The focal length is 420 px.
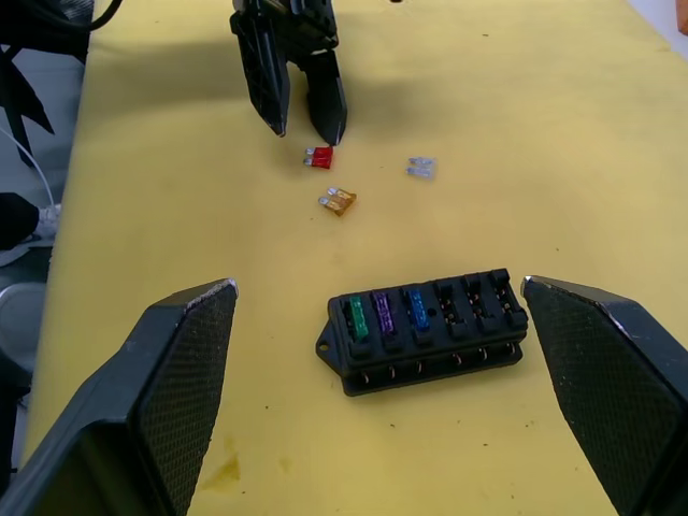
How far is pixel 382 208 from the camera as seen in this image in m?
0.261

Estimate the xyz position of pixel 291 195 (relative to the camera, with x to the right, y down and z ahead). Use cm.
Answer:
(-3.4, -3.9, 26.4)

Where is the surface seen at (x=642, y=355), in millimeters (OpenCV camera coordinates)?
(47, 16, 64)

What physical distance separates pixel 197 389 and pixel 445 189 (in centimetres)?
22.6

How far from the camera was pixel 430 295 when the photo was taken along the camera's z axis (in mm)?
208

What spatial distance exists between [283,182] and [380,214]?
0.067m

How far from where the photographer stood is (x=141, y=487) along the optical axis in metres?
0.062

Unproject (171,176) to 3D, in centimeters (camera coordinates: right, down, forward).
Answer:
(-11.5, -5.2, 27.1)

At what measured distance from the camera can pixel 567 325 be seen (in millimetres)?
85

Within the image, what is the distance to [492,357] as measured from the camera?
0.668ft

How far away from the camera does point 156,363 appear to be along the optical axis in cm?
6.3

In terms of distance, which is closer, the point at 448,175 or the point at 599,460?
the point at 599,460

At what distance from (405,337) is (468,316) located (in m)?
0.033

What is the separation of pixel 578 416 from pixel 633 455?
15 millimetres

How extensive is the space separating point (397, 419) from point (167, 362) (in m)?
0.160

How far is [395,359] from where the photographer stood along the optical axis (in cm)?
19.0

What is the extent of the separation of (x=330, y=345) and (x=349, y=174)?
0.391 feet

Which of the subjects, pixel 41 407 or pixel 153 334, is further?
pixel 41 407

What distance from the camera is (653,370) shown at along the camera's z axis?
6.2 cm

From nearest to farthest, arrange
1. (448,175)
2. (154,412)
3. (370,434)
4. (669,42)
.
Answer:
1. (154,412)
2. (370,434)
3. (448,175)
4. (669,42)

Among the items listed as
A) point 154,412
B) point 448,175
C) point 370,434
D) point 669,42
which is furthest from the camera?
point 669,42

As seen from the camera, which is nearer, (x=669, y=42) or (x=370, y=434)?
(x=370, y=434)

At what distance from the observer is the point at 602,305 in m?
0.074
